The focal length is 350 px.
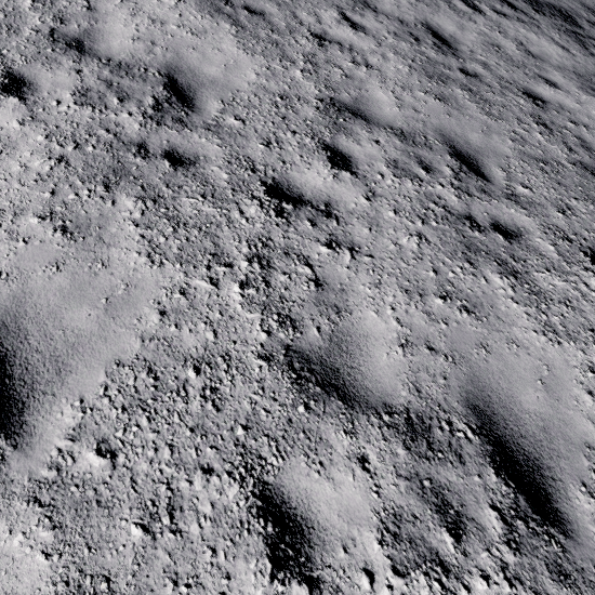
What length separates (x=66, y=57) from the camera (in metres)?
4.92

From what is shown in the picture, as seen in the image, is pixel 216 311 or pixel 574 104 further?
pixel 574 104

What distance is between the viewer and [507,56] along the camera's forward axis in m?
7.21

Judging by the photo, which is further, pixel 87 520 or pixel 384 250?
pixel 384 250

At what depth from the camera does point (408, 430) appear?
2.88 meters

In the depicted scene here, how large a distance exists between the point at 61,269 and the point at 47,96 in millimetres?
2695

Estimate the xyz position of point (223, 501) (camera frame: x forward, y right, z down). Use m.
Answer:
(2.54, -0.52, 1.46)

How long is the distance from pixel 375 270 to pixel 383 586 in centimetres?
263

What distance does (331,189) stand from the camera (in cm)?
422

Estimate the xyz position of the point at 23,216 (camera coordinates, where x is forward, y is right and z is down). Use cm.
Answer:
(356, -269, -80)

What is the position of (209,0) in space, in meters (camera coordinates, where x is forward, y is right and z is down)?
(6.18, -1.55, -5.28)

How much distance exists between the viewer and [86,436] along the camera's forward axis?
2.67 meters

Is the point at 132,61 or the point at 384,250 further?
the point at 132,61

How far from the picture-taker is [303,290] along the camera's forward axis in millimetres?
3474

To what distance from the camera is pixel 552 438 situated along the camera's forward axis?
2961mm

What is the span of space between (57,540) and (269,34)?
7.21 metres

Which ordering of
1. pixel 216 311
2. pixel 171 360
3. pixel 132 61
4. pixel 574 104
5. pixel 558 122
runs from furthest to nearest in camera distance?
pixel 574 104 > pixel 558 122 > pixel 132 61 > pixel 216 311 > pixel 171 360

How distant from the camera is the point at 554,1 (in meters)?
9.90

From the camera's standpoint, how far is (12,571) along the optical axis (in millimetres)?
2279

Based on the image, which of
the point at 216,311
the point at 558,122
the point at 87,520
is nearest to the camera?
the point at 87,520

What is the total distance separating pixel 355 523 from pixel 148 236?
3.17 m

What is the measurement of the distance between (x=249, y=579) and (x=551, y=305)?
3.89 m

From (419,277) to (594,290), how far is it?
2206 millimetres
